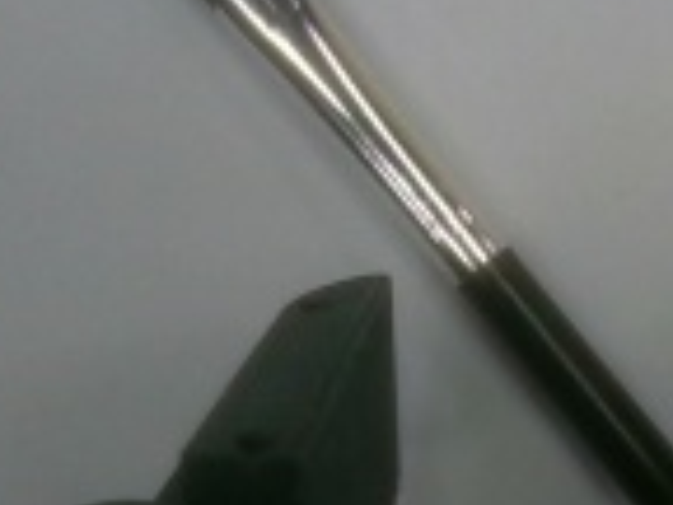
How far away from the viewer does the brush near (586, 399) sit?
It's roughly 11.6 centimetres from the lens.
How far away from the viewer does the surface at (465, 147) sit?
It's roughly 12.0 centimetres from the lens.
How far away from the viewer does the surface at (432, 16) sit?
It's roughly 12.1 centimetres from the lens.
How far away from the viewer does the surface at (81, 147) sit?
It's roughly 12.6 centimetres from the lens.
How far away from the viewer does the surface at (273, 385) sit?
It's roughly 7.8 centimetres from the lens.
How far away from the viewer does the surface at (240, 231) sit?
It's roughly 12.3 centimetres from the lens.
